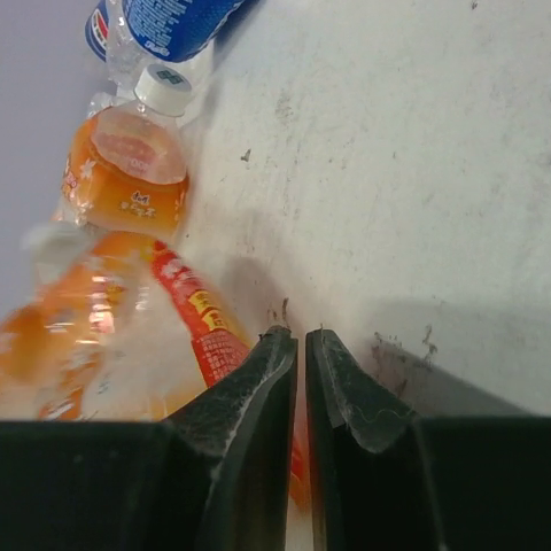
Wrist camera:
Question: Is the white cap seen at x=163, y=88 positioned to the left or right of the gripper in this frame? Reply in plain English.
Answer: Left, no doubt.

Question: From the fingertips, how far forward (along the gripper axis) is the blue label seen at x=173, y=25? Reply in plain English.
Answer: 0.200m from the fingertips.

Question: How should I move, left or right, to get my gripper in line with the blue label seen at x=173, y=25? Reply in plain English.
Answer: Left, I think.

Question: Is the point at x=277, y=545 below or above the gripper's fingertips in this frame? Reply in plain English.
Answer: In the frame, the point at x=277, y=545 is below the gripper's fingertips.

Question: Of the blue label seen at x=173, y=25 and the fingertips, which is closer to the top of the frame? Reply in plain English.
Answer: The blue label seen at x=173, y=25 is closer to the top edge than the fingertips.

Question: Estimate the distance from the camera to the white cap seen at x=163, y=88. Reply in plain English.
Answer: About 0.284m from the camera.

